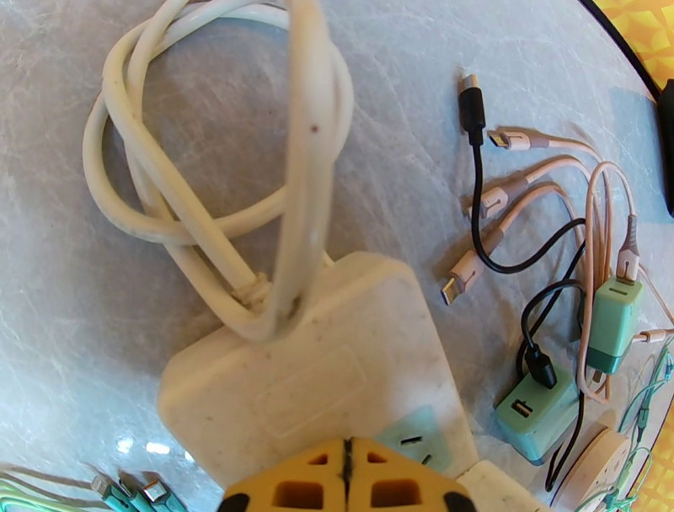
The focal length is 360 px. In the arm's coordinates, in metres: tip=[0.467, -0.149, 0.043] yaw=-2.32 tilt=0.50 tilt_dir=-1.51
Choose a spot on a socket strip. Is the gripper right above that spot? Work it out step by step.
Socket strip: pixel (337, 370)
Going straight down, the gripper lands at: (315, 397)
Error right in the image ~ -0.004 m
Error up in the image ~ 0.023 m
Image right, in the arm's axes = (cos(yaw), sin(yaw)) = (cos(-2.32), sin(-2.32)) = (-0.681, -0.732)
Image up, in the arm's axes = (-sin(yaw), cos(yaw)) = (0.732, -0.681)
Move = error right * image right + error up * image up = -0.004 * (-0.681, -0.732) + 0.023 * (0.732, -0.681) = (0.020, -0.013) m
Target = tip + move = (0.467, -0.149) + (0.020, -0.013) = (0.487, -0.162) m
Length of the move = sqrt(0.020**2 + (-0.013)**2) = 0.024 m
Lined up (within 0.02 m)? 0.024 >= 0.02, so no
